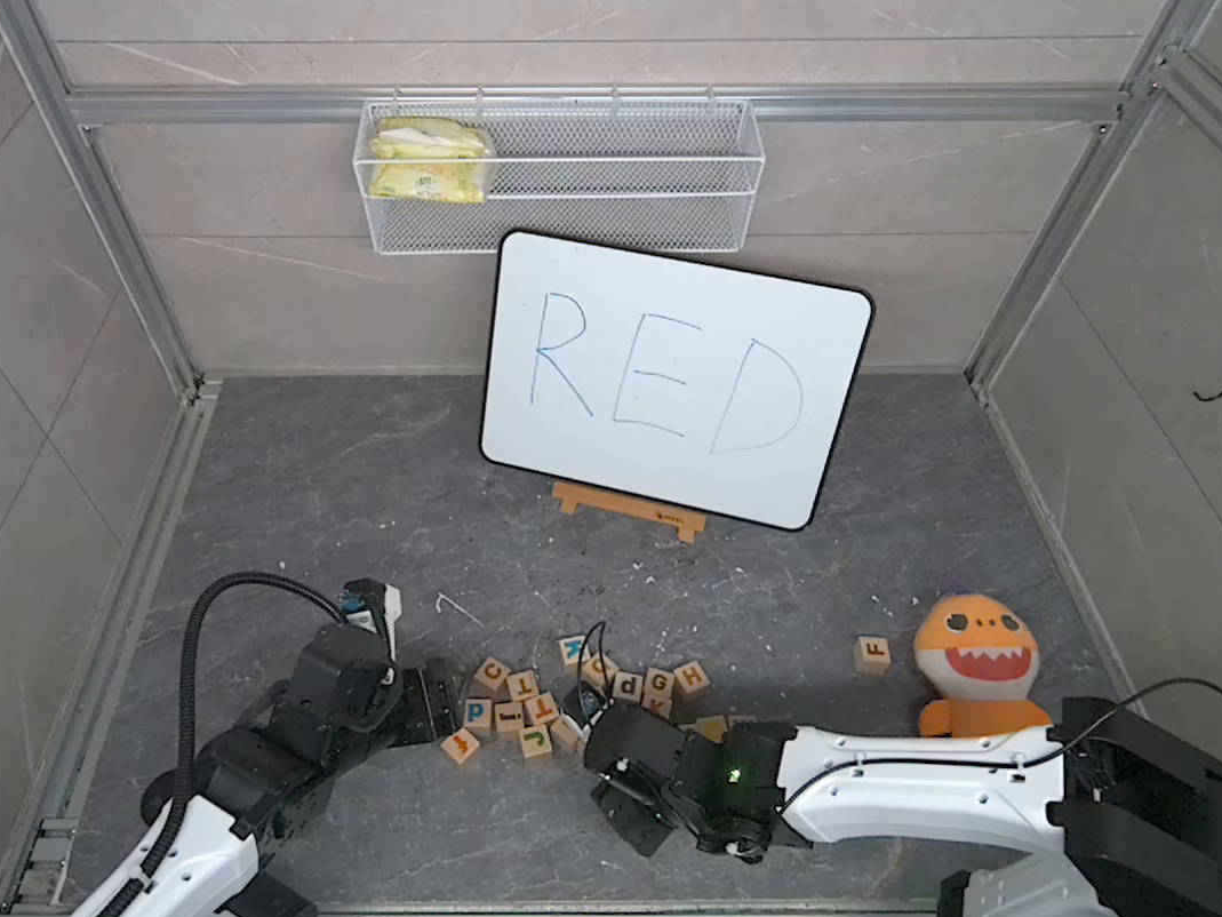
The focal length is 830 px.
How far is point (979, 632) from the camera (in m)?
0.880
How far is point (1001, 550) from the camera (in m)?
1.050
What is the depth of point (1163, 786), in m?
0.474
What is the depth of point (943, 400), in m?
1.219
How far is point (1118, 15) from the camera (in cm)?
87.7
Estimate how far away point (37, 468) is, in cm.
91.8
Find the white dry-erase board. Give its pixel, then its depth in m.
(619, 369), 0.981 m
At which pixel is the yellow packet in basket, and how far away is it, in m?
(430, 161), 0.888 m
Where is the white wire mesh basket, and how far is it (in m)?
(447, 174), 0.888 m
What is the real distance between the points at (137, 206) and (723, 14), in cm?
74.5
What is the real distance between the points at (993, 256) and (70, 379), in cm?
118.9
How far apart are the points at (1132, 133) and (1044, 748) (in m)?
0.810
